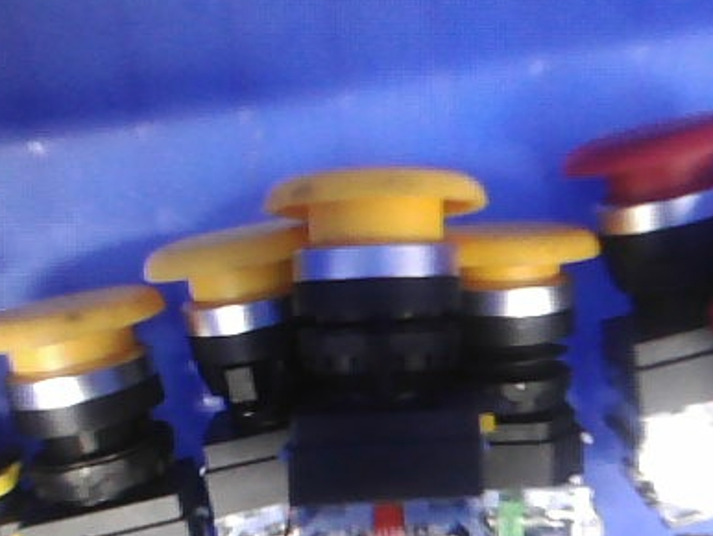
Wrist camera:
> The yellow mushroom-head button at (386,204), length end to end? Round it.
4 centimetres
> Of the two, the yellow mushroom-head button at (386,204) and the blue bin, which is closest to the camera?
The yellow mushroom-head button
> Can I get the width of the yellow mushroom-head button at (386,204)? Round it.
1 centimetre
